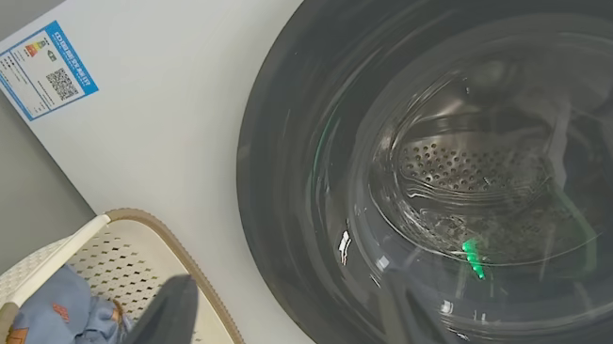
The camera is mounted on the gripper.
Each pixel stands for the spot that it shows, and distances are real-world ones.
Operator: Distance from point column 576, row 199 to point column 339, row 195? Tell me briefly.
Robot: roughly 22.3 centimetres
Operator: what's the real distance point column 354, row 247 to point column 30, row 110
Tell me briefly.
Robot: roughly 34.5 centimetres
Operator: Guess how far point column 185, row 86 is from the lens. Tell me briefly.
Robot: Maybe 40.6 centimetres.
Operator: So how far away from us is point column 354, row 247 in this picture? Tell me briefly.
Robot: 44.9 centimetres.
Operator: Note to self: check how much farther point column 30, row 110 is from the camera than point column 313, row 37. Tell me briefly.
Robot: 12.8 centimetres.
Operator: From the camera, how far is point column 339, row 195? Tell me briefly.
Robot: Point column 339, row 195 sits about 42.0 centimetres away.
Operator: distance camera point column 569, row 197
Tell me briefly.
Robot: Point column 569, row 197 sits about 44.3 centimetres away.
